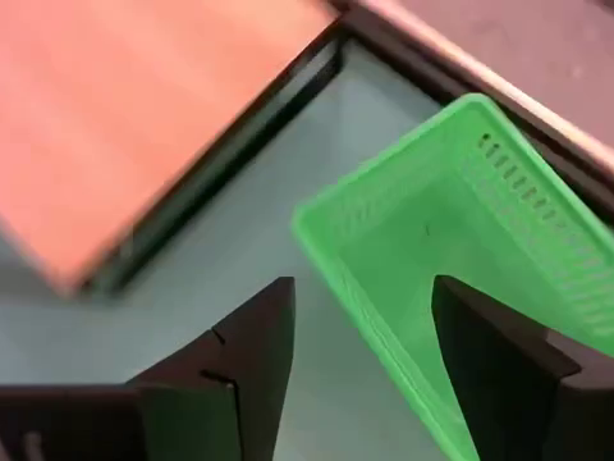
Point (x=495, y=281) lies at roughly 8.8 in from the camera.
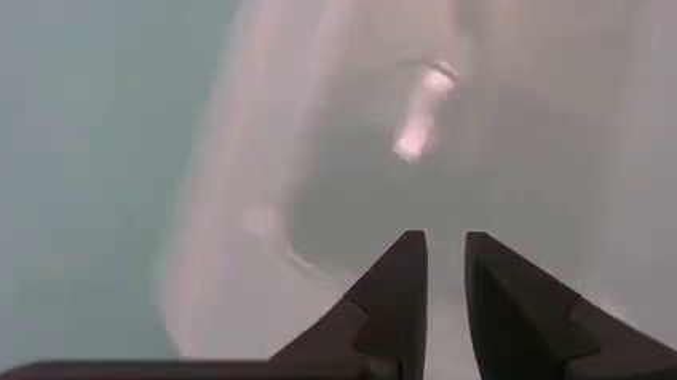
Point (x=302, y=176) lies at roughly 7.5 in from the camera.
